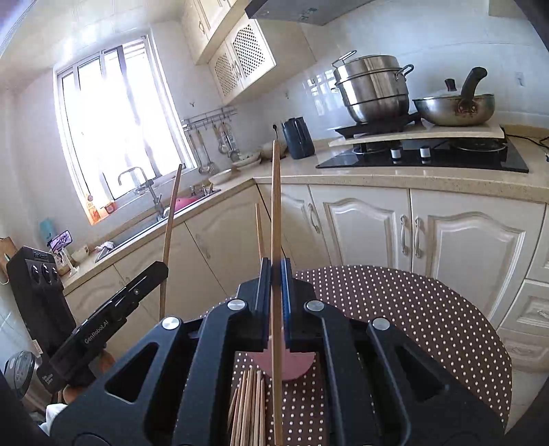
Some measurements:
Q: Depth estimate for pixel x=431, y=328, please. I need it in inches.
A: 7.7
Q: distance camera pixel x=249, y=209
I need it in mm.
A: 1131
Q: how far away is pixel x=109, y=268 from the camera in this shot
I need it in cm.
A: 74.4
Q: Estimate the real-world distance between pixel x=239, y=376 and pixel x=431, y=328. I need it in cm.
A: 28.2
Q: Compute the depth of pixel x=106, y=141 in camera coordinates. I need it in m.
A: 1.150
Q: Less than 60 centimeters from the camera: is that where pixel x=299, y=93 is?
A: no
